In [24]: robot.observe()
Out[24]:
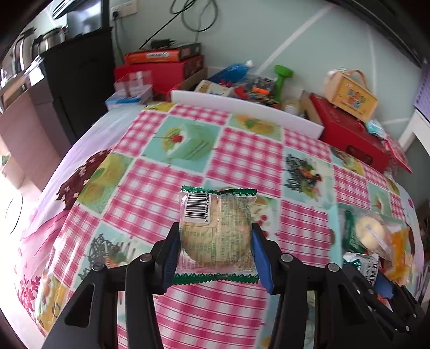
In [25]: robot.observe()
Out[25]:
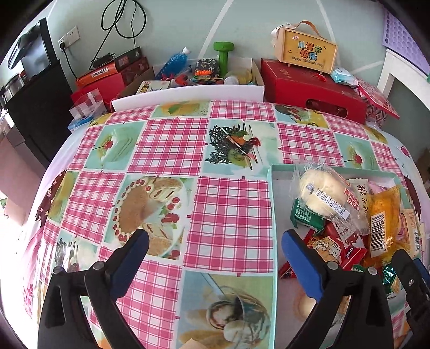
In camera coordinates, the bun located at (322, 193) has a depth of thirteen centimetres.
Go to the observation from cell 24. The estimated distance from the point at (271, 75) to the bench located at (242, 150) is forty-seven centimetres.
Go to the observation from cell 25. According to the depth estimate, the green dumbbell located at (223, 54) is forty-five centimetres from the camera.
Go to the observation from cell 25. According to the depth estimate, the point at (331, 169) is thirteen centimetres from the camera.
